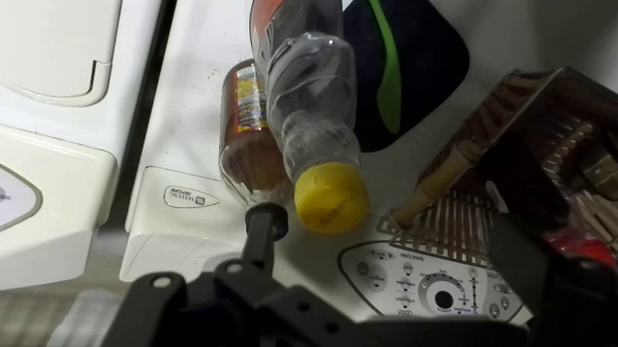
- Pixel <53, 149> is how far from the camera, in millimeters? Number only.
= 438
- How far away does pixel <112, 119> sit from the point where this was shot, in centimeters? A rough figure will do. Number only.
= 43
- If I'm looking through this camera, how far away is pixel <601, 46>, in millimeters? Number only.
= 432
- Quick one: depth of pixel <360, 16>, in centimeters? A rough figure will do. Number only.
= 37
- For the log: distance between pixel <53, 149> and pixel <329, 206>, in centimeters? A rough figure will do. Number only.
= 38
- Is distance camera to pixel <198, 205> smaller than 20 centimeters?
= No.
